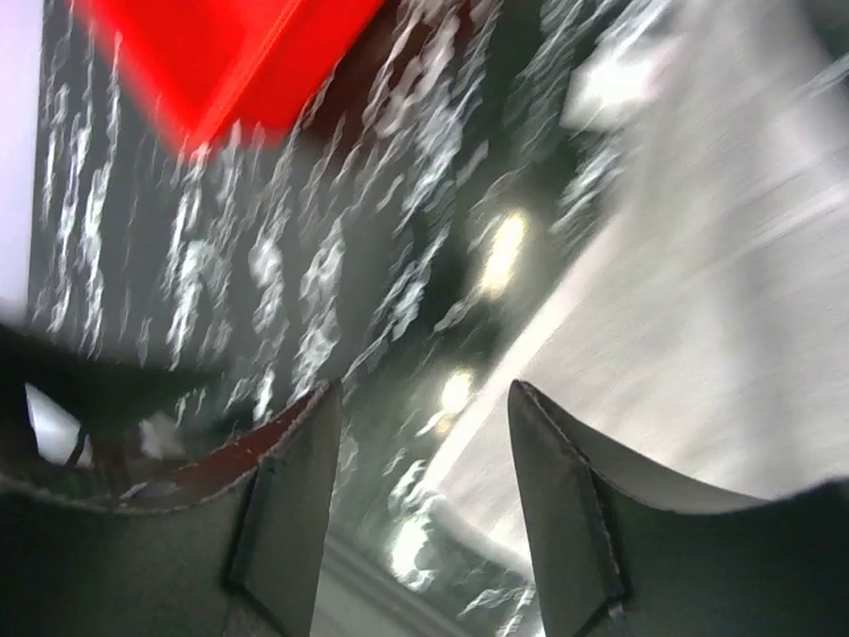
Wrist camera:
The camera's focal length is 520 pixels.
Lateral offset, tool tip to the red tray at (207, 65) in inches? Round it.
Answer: Approximately 6 inches left.
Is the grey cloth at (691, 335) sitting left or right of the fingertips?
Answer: Right!
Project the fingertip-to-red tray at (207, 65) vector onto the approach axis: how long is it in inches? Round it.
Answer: 12 inches.
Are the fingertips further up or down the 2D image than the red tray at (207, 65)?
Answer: In the 2D image, the fingertips appear further down.
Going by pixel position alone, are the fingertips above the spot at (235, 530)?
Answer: Yes.
